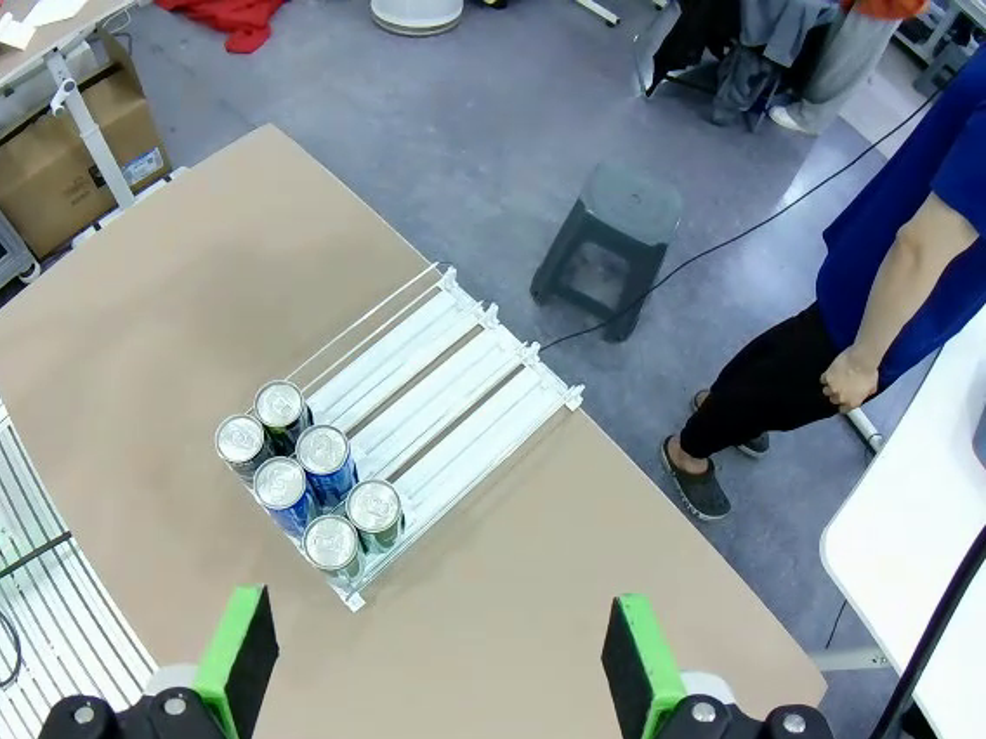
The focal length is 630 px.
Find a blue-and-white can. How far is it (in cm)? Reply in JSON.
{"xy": [323, 455], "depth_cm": 59.3}
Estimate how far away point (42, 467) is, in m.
0.720
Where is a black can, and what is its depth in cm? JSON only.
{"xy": [282, 408], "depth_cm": 62.6}
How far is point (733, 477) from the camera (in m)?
1.723
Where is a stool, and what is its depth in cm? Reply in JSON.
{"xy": [625, 212], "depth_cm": 147.8}
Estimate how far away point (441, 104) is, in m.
2.107
